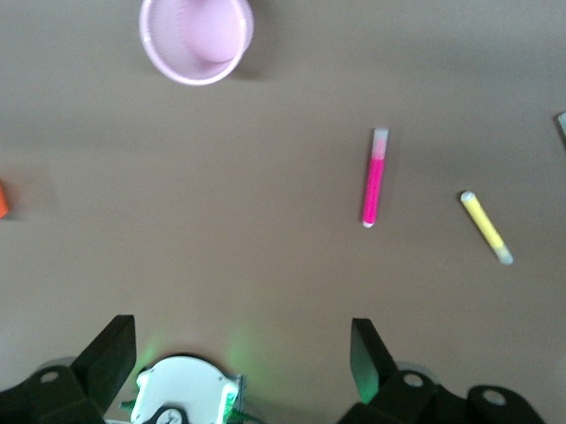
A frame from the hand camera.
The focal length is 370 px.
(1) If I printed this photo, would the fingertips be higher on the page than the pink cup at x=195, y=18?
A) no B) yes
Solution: A) no
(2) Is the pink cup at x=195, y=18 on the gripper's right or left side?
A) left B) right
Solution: A) left
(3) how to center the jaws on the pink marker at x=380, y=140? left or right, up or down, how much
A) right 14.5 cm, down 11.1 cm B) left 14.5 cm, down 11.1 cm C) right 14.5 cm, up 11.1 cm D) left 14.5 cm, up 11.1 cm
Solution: C) right 14.5 cm, up 11.1 cm
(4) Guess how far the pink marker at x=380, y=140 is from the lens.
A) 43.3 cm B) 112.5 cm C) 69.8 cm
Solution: A) 43.3 cm
